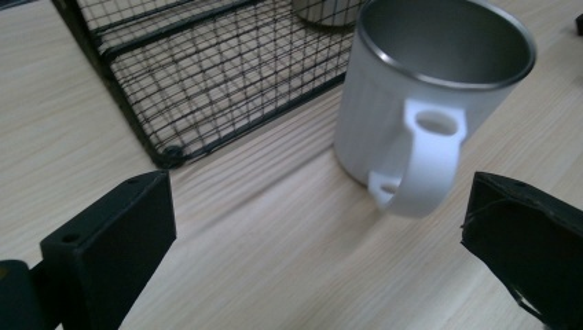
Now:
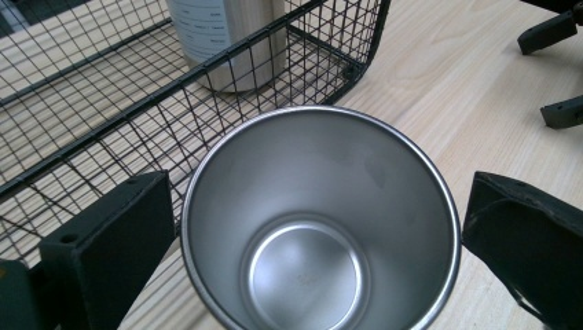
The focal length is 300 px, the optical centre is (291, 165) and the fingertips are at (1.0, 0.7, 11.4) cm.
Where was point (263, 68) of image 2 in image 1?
[354, 9]
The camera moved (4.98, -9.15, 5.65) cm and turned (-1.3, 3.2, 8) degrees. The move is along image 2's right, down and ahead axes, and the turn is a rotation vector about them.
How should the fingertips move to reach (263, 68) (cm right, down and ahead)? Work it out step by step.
Match in image 1: (354, 9)
Lens distortion: small
Without the rotation = (354, 9) rotated by (1.3, -3.2, -8) degrees = (315, -5)
Parallax in y = -5 - 68 = -73 px
Pixels from centre = -5 - 165 = -170 px
Depth = (focal length * move down - pixels from centre * move ahead) / parallax = (300 * (-9.15) - (-170) * 5.65) / (-73) = (-2745 - (-960.5)) / (-73) = -1784.5 / (-73) = 24.4 cm
Right of the camera = (x - centre x) * depth / focal length = (263 - 291) * 24.4 / 300 = -2.3 cm
Down from the camera = (y - centre y) * depth / focal length = (68 - 165) * 24.4 / 300 = -7.9 cm
Offset = (right, down, depth) - fingertips = (-2.3, -7.9, 24.4) - (1.0, 0.7, 11.4) = (-3.3, -8.6, 13.0) cm
Is that point where the fingertips would close? no
